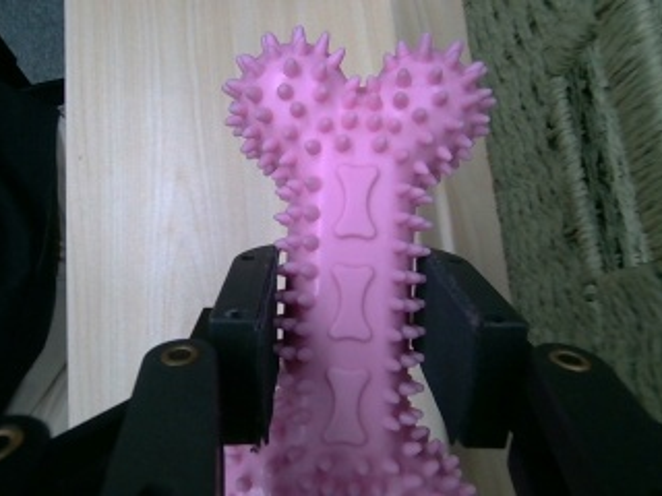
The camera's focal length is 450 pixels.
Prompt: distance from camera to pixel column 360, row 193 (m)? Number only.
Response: 0.079

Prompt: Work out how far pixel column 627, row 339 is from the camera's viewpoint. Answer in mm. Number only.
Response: 154

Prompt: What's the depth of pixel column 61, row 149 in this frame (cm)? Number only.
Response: 33.6

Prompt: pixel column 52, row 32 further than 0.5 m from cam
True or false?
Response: True

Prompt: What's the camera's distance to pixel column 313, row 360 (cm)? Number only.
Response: 7.7

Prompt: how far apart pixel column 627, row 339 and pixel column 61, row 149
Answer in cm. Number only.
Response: 37.3

